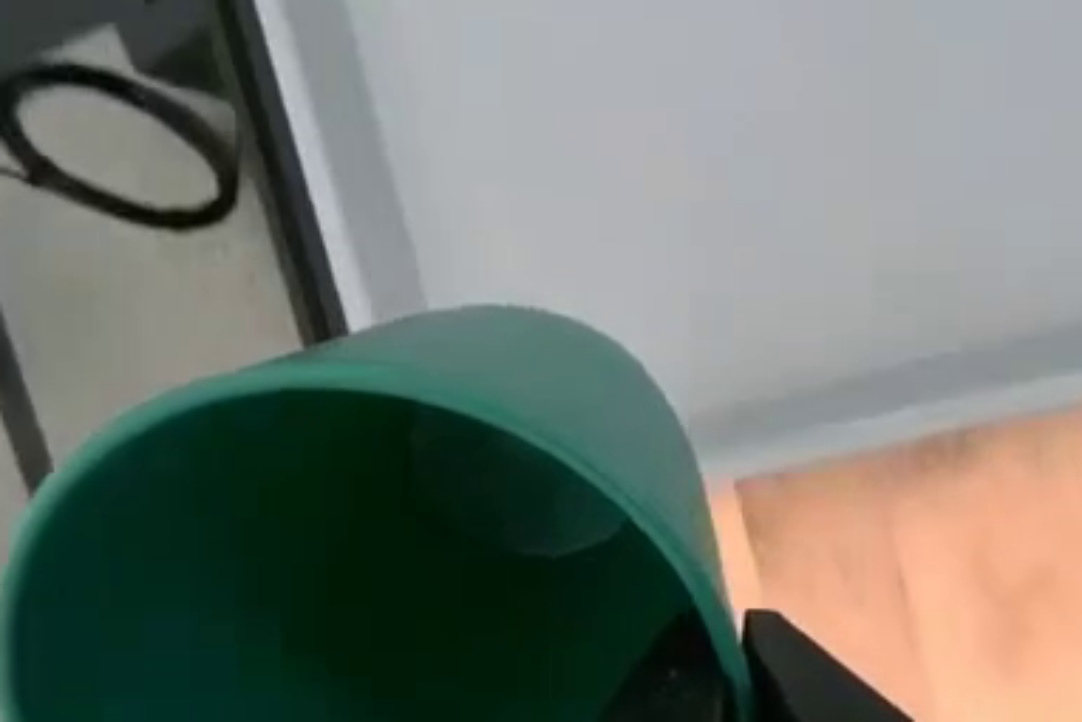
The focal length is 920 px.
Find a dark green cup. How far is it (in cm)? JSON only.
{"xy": [363, 556], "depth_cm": 15.0}
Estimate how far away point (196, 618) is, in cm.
11.7
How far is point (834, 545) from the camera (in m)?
0.282
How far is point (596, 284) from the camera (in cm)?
28.7
